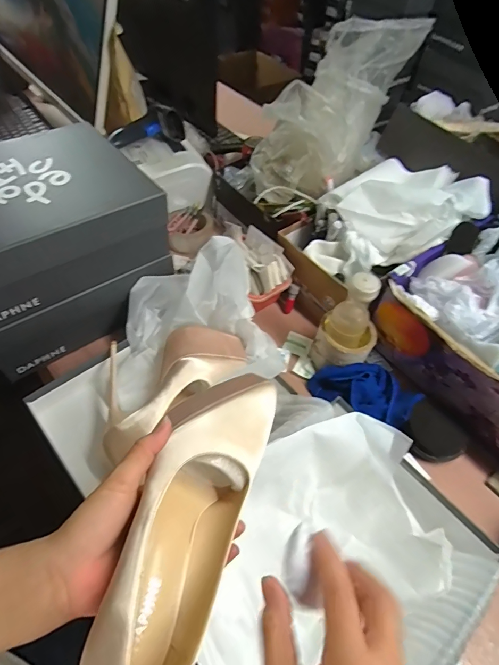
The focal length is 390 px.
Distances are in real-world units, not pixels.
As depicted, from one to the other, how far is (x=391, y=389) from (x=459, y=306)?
15.4cm

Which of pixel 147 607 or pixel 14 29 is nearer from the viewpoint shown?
pixel 147 607

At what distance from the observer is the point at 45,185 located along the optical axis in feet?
1.749

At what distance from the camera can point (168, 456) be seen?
29.9cm

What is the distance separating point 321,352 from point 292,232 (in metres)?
0.251

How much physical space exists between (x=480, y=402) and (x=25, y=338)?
653mm

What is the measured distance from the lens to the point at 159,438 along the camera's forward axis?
305 mm

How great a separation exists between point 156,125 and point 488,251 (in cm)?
66.7

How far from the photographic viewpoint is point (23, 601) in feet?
0.804

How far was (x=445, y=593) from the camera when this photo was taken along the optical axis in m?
0.395

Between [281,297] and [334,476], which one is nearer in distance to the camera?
[334,476]

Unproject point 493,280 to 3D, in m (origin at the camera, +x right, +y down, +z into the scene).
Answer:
(0.362, -0.077, 0.579)

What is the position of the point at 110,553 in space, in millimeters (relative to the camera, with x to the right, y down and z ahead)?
(-96, 152, 270)

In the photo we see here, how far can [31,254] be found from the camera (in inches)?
18.72

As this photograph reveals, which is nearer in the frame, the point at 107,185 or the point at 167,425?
the point at 167,425

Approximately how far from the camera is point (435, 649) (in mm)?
357

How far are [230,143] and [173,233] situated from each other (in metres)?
0.421

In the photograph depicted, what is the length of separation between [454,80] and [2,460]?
1738 millimetres

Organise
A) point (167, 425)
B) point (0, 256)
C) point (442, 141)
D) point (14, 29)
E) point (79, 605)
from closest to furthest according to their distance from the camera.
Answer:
point (79, 605) → point (167, 425) → point (0, 256) → point (442, 141) → point (14, 29)

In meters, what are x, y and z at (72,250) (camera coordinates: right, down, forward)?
(-0.230, -0.107, 0.507)

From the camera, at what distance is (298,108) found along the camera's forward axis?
0.733 meters

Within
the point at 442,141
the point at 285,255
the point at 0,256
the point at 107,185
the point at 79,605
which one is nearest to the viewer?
the point at 79,605

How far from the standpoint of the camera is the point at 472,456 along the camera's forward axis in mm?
580
